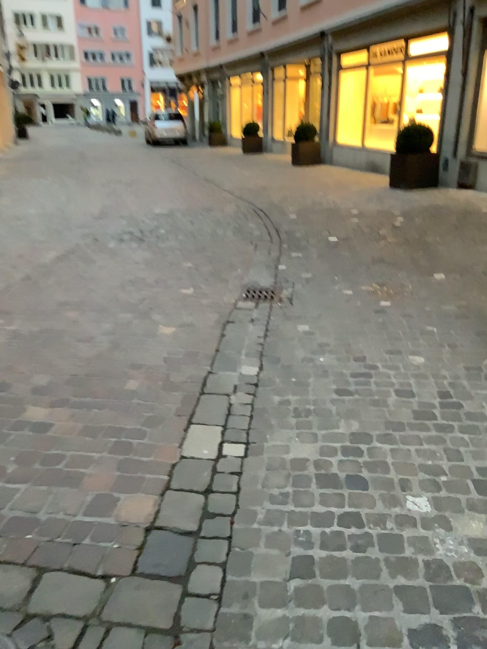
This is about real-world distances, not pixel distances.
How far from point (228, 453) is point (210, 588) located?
687mm

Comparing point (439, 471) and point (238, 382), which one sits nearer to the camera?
point (439, 471)

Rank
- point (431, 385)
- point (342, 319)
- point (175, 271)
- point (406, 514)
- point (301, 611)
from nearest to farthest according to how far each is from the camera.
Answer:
point (301, 611) < point (406, 514) < point (431, 385) < point (342, 319) < point (175, 271)

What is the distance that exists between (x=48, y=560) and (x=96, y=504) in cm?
26

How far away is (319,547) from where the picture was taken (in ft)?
5.49

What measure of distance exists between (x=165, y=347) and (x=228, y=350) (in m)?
0.38

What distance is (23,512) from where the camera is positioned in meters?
1.82

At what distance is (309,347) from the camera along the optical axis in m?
3.20

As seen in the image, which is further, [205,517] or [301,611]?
[205,517]

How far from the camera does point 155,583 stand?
1536 millimetres

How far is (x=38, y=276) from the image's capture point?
4.38m

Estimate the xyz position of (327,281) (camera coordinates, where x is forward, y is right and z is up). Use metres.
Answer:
(4.39, 0.70, 0.30)

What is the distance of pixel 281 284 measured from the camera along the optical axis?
14.3 ft

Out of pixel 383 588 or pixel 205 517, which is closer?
pixel 383 588

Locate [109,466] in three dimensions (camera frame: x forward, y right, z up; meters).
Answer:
(2.07, -0.52, -0.58)

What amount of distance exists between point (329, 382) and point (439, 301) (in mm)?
1605

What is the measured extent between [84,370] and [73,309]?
1.02m

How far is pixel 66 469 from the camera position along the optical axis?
2049 mm

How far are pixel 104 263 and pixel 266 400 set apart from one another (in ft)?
8.64

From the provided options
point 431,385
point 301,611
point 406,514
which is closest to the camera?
point 301,611

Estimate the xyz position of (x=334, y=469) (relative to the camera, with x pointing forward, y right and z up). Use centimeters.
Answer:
(206, 36, -59)

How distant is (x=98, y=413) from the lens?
246cm

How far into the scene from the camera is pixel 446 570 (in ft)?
5.13
